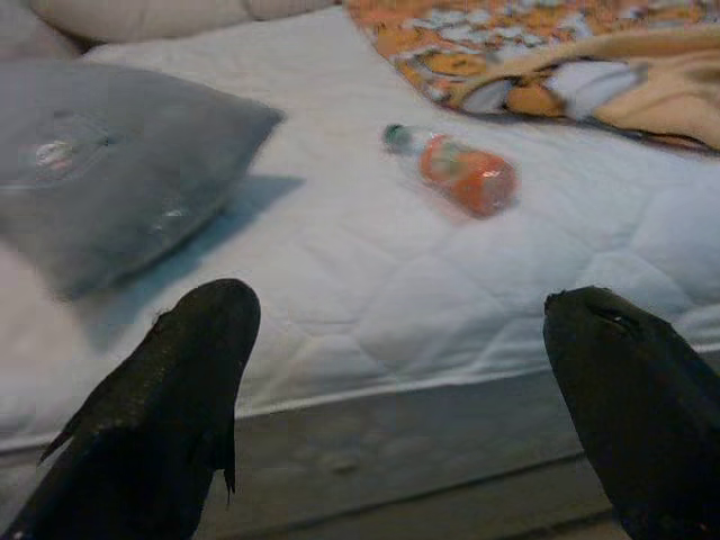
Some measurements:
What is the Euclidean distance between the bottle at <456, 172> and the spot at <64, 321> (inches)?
16.0 inches.
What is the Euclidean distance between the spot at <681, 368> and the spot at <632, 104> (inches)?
23.5 inches.
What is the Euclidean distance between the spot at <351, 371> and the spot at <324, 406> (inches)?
1.7 inches.
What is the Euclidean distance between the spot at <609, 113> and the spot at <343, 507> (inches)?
22.8 inches.
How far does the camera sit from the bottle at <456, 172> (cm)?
47.7 centimetres.
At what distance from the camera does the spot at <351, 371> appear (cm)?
42.7 centimetres.
